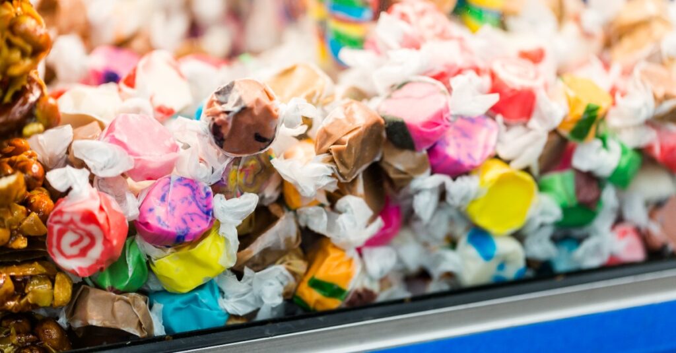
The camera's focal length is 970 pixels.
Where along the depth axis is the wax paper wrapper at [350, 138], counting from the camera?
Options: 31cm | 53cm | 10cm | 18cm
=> 31cm
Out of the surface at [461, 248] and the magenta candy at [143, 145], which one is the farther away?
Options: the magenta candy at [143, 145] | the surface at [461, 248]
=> the surface at [461, 248]
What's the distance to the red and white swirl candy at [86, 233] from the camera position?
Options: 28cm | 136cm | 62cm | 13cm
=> 28cm
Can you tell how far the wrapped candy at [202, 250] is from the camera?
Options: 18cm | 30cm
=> 30cm
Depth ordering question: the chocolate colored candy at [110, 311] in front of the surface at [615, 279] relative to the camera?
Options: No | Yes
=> Yes
